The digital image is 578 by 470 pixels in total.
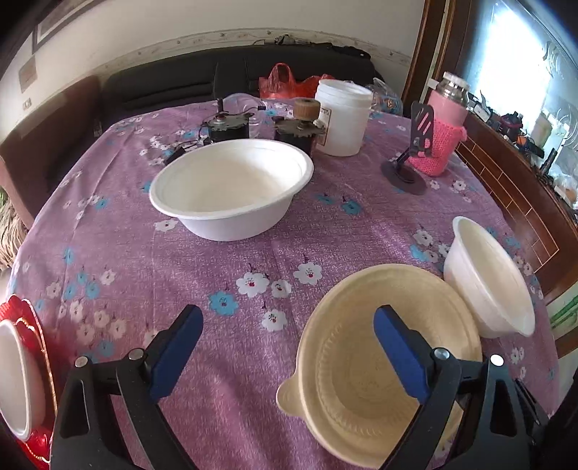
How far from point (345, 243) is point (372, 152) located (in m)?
0.215

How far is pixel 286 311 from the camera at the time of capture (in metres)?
0.173

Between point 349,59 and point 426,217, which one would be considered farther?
point 349,59

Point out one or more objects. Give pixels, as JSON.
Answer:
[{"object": "red plate", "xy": [34, 325]}]

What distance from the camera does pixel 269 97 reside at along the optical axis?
33.39 inches

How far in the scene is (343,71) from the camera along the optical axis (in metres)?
0.999

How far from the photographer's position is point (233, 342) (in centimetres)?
15.5

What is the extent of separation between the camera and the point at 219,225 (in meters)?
0.158

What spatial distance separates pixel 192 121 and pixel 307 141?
27.6 cm

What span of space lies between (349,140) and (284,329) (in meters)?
0.272

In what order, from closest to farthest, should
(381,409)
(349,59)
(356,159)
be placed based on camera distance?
1. (381,409)
2. (356,159)
3. (349,59)

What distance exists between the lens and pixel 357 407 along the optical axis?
0.128m

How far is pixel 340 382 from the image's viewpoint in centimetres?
14.0

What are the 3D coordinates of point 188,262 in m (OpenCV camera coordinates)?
(-0.093, 0.018, 0.191)

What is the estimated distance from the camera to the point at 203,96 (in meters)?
1.002

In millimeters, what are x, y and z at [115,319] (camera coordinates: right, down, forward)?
(-157, 69, 148)

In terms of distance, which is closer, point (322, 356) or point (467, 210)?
point (322, 356)

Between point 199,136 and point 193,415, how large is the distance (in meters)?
0.388
